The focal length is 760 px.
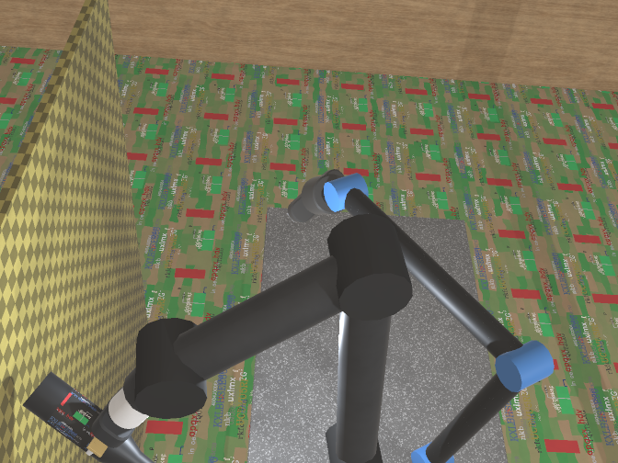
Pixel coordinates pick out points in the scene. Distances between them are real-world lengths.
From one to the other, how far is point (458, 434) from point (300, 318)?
1.472 ft

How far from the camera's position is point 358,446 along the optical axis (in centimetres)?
118.1

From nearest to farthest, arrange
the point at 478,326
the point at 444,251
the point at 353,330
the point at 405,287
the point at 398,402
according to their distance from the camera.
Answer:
1. the point at 405,287
2. the point at 353,330
3. the point at 478,326
4. the point at 398,402
5. the point at 444,251

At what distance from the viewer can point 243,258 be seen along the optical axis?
2904 mm

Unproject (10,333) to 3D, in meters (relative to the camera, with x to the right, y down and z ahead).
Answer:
(-0.430, 0.147, 1.103)

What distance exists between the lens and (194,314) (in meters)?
2.701

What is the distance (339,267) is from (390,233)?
3.03 inches

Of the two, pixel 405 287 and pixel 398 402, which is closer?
pixel 405 287

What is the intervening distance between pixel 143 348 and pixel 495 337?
1.558 feet

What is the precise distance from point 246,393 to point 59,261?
50.42 inches

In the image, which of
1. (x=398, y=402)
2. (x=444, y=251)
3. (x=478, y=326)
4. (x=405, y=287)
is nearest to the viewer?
(x=405, y=287)

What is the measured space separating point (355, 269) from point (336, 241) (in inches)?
2.43

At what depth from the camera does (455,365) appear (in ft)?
5.413

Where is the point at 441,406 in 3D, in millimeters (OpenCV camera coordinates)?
(277, 366, 1574)

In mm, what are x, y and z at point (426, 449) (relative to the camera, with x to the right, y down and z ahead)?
(209, 390, 1348)

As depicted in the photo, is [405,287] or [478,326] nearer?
[405,287]

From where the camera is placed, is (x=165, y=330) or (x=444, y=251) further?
(x=444, y=251)

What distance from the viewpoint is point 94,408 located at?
1.108 meters

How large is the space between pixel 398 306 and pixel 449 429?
0.423 m

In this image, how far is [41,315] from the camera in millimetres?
1248

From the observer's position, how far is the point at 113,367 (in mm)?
1854

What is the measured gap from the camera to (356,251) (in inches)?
34.94

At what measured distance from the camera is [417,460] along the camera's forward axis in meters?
1.355
